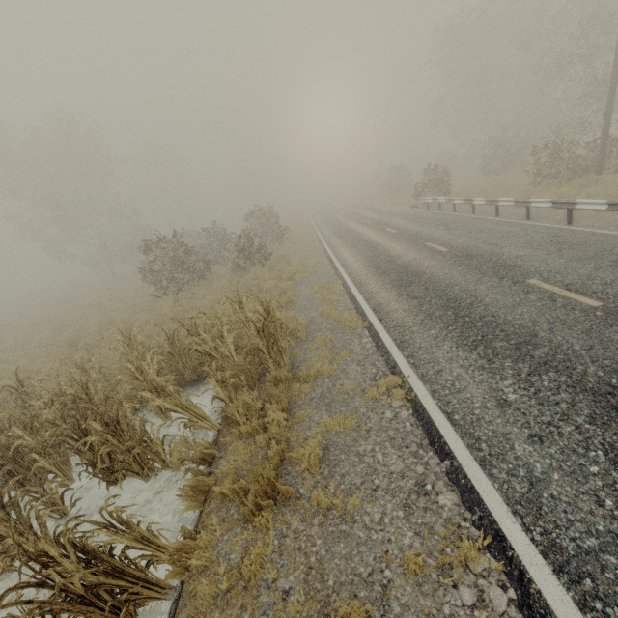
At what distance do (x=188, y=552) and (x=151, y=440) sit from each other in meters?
2.03

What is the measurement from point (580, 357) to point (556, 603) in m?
3.36

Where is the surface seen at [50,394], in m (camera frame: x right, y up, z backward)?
(-5.39, -1.78, -6.45)

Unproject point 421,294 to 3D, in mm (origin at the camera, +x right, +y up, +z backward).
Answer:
(3021, 402, -8297)

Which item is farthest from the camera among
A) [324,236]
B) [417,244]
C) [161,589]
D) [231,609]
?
[324,236]

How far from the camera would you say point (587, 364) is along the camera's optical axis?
4387 millimetres

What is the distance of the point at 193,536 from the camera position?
4.05 metres

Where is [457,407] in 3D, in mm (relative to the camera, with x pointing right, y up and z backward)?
(2140, -1415, -4461)

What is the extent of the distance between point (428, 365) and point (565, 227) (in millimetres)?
8689

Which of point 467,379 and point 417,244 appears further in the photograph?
point 417,244

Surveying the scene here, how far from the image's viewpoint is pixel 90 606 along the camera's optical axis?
3256 mm

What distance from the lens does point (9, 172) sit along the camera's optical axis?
2992cm

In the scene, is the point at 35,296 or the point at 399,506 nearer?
the point at 399,506

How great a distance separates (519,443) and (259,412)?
3881mm

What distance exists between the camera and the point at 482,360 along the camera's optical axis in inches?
203

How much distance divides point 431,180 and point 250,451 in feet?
75.1

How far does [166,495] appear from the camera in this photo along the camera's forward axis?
5375 mm

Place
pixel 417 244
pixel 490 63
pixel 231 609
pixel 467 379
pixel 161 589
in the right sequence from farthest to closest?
pixel 490 63 > pixel 417 244 > pixel 467 379 > pixel 161 589 > pixel 231 609

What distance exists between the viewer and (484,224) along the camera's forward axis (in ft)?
43.2

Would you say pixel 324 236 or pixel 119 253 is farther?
pixel 119 253

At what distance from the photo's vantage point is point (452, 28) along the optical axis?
31.5 m

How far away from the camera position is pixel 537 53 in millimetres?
29172
